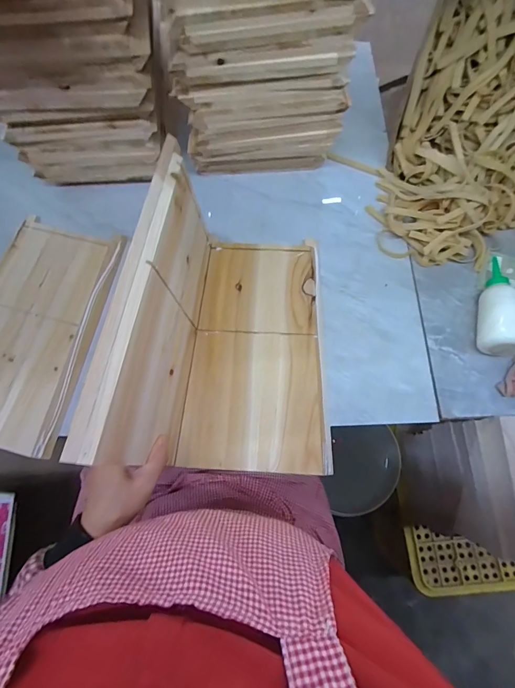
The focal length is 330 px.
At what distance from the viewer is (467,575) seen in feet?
2.56

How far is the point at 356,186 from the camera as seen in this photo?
24.02 inches

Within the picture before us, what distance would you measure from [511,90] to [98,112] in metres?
0.63

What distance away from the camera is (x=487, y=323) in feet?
1.63

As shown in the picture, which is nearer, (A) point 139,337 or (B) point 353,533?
(A) point 139,337

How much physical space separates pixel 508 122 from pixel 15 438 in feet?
2.96

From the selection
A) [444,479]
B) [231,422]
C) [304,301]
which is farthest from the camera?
[444,479]

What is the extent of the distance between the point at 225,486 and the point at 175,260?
1.229 feet

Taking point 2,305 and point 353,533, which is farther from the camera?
point 353,533

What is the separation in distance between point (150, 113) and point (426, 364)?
567 mm

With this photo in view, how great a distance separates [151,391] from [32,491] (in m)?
1.16

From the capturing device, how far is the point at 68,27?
0.38 m

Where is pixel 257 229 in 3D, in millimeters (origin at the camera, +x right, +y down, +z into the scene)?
(0, -205, 597)

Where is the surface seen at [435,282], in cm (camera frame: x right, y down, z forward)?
(29.5, -10.2, 55.4)

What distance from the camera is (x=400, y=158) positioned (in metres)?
0.59

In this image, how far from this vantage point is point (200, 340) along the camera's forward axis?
517 mm

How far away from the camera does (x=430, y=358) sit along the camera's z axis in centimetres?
51.9

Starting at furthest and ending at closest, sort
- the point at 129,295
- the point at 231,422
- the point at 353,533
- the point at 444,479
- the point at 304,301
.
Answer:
the point at 353,533
the point at 444,479
the point at 304,301
the point at 231,422
the point at 129,295

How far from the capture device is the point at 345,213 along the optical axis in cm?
59.6

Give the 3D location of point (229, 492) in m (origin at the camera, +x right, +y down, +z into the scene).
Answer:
(-0.047, 0.247, 0.555)

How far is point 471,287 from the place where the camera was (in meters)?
0.55

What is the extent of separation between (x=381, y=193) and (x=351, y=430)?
511 mm

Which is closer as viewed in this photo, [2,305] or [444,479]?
[2,305]
